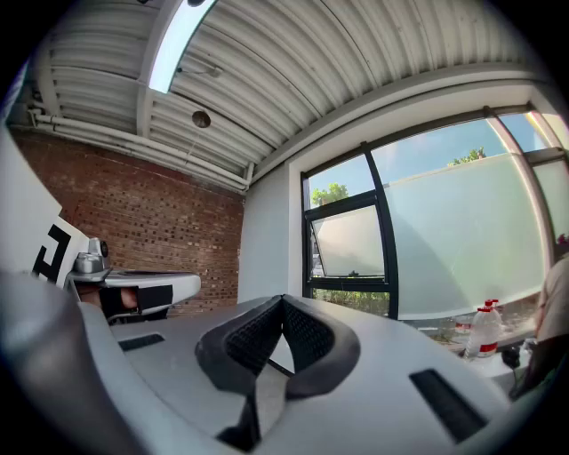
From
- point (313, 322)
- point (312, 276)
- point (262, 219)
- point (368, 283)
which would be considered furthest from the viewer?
point (262, 219)

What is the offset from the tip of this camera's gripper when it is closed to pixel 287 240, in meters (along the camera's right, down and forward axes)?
(0.039, 0.075, 1.363)

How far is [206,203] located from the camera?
6.401 ft

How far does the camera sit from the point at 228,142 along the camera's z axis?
64.91 inches

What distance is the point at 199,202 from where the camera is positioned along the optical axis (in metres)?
1.867

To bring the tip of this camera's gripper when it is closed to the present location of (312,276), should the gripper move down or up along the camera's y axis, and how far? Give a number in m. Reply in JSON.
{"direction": "down", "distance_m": 0.512}

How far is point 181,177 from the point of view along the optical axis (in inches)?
66.80

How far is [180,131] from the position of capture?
1.320 metres

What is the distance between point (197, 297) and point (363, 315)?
7.050 feet

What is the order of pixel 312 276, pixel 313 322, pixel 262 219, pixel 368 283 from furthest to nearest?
pixel 262 219, pixel 312 276, pixel 368 283, pixel 313 322

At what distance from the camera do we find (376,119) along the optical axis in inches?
38.20

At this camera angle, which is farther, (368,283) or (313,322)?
(368,283)

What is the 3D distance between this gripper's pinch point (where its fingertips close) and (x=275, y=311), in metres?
0.016

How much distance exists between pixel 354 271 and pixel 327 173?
1302mm

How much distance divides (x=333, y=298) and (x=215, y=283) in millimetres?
1641

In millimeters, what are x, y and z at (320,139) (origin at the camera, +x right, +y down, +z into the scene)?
(429, -1067, 1413)

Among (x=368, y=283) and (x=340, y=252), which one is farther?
(x=340, y=252)

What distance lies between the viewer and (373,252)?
4.272 ft

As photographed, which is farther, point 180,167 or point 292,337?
point 180,167

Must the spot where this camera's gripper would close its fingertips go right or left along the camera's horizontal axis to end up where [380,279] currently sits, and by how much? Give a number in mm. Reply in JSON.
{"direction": "right", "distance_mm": 836}

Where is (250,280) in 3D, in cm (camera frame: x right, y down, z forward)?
(-49.5, 74.3, 183.2)

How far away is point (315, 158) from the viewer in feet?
5.350

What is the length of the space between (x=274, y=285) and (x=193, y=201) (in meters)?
1.695

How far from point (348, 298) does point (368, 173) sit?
1.370 meters

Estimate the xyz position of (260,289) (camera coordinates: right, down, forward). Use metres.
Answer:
(-0.317, 0.780, 1.630)

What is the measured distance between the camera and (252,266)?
6.157ft

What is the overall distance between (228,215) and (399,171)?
243.2cm
